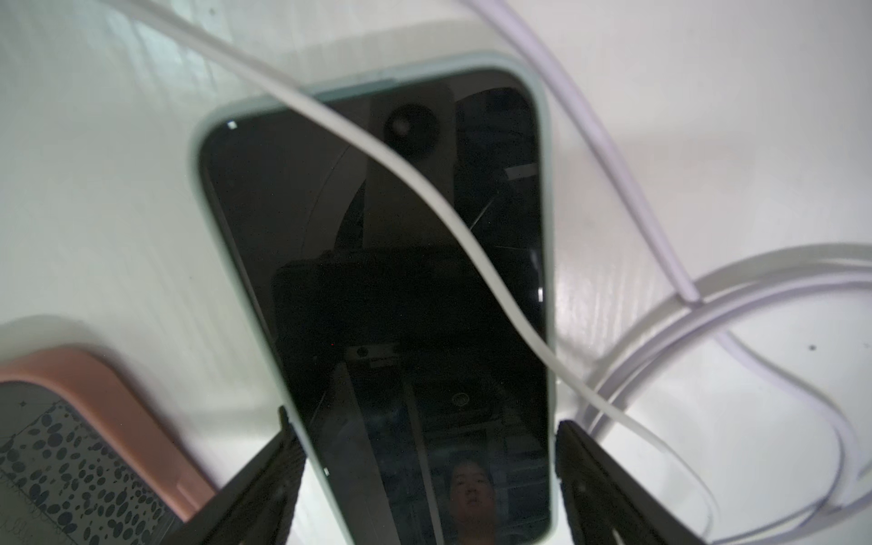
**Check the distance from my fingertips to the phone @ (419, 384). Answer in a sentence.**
The phone @ (419, 384) is 0.8 inches away.

